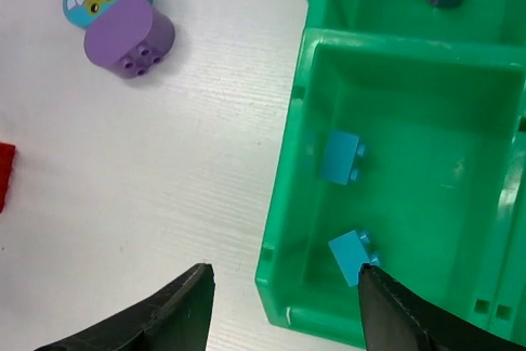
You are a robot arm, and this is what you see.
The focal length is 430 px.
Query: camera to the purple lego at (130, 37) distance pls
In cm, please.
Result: 30.9 centimeters
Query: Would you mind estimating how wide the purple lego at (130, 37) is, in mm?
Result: 59 millimeters
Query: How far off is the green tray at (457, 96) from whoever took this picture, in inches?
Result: 9.9 inches
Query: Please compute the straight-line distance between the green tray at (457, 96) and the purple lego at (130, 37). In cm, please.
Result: 23.0 centimeters
